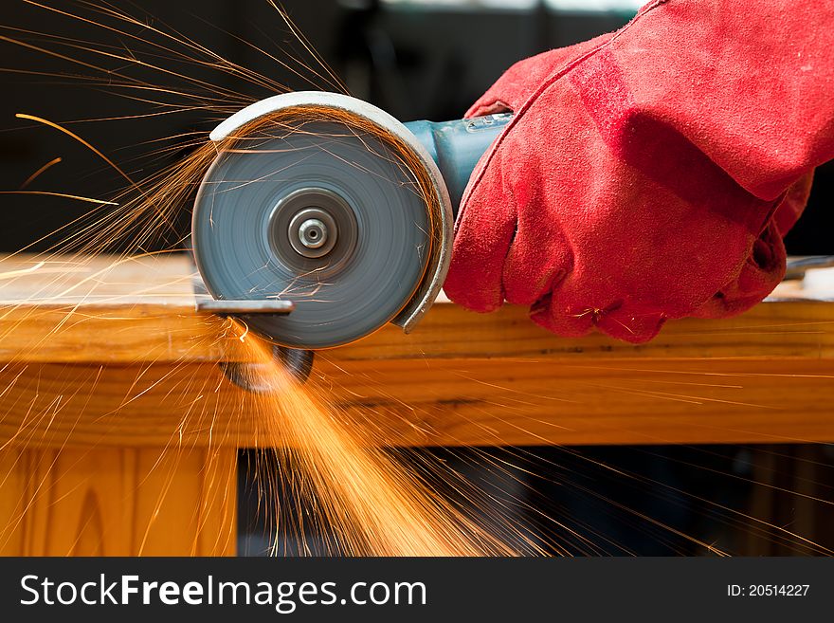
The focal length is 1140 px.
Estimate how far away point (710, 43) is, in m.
0.53
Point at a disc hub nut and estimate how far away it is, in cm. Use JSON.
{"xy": [313, 232], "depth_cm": 54.6}
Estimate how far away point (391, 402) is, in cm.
67.1
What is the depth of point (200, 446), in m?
0.66
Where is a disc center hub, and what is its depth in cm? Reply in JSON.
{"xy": [313, 229], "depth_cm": 54.6}
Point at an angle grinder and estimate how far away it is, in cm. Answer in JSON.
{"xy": [331, 219], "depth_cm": 54.9}
